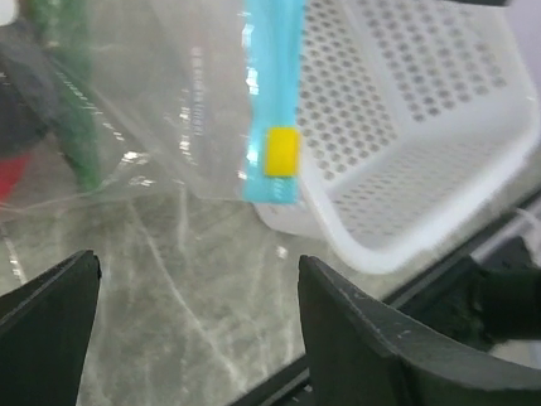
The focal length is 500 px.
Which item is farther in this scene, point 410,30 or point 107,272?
point 410,30

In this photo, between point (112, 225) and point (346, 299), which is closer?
point (346, 299)

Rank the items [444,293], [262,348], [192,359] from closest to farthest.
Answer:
1. [192,359]
2. [262,348]
3. [444,293]

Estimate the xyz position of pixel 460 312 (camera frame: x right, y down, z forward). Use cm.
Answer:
(16.8, 9.7, 45.6)

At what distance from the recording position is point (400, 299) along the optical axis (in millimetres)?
425

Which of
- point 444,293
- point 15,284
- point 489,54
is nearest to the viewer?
point 15,284

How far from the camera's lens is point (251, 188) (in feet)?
0.487

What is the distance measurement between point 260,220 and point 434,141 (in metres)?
0.184

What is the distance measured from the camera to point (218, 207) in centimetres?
34.2

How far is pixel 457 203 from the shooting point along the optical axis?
1.060 ft

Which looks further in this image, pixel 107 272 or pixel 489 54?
pixel 489 54

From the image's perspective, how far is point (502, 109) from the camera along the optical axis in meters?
0.419

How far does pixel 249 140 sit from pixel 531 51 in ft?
2.050

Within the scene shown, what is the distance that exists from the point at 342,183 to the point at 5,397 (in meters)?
0.345

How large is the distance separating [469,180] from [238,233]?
0.527 ft

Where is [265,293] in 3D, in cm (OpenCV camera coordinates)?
(-0.4, 6.4, 35.0)

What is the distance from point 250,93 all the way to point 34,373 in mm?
96

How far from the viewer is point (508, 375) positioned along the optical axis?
0.065 m

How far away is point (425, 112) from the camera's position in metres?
0.457

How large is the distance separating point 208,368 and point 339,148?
0.678 feet

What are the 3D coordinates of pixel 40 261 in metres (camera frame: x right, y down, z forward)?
(-0.130, 0.033, 0.266)

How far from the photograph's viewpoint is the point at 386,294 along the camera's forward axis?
422 mm

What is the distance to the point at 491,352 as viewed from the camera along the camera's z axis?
0.464 meters
